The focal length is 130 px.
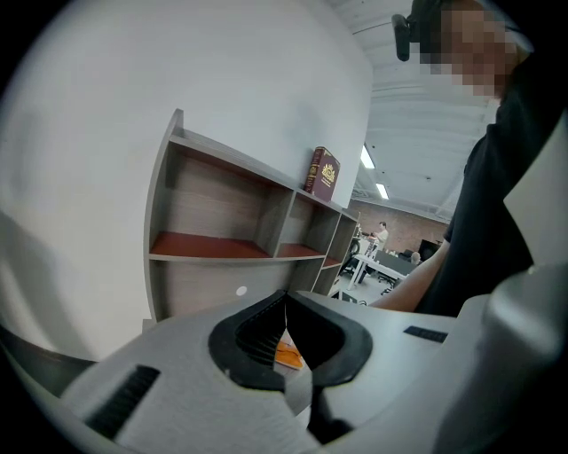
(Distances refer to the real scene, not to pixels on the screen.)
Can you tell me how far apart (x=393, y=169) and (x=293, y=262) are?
3.356 m

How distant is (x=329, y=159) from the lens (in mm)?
532

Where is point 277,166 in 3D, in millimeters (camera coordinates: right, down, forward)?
(-20, -205, 449)

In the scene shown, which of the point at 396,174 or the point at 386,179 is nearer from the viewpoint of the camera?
the point at 396,174

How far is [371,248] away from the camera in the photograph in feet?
8.201

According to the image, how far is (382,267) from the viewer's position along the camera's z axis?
201.4cm

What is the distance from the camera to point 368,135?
1839mm

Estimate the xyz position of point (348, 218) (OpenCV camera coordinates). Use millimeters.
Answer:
(364, -33, 705)

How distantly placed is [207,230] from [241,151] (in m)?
0.256

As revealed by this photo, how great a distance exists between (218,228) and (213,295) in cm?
26.7

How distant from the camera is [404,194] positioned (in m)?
3.172

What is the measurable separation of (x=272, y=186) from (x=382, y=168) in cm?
347.5

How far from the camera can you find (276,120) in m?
0.391

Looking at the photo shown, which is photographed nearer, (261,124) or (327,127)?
(261,124)

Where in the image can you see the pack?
[289,355]

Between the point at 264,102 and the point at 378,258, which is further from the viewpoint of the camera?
the point at 378,258

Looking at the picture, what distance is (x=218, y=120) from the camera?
11.39 inches

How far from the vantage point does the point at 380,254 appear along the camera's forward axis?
2.196 m
